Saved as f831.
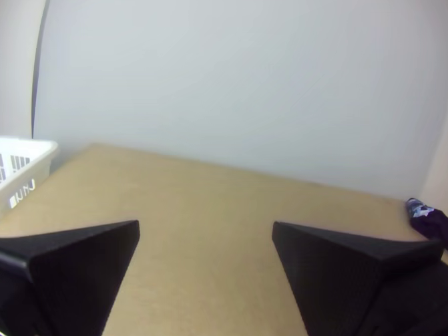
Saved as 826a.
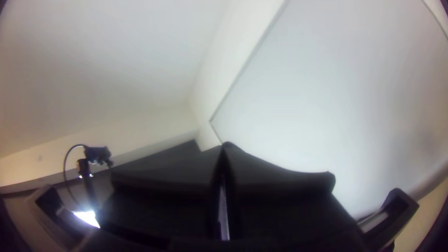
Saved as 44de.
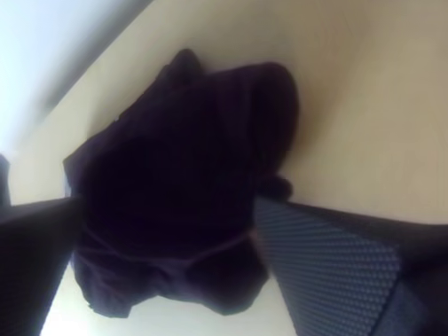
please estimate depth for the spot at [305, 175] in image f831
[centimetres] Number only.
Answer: 81.8
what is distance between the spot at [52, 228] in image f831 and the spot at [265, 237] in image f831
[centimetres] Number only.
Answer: 29.3
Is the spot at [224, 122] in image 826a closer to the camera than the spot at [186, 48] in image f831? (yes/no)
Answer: no
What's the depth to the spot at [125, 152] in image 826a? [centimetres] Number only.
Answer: 133.5
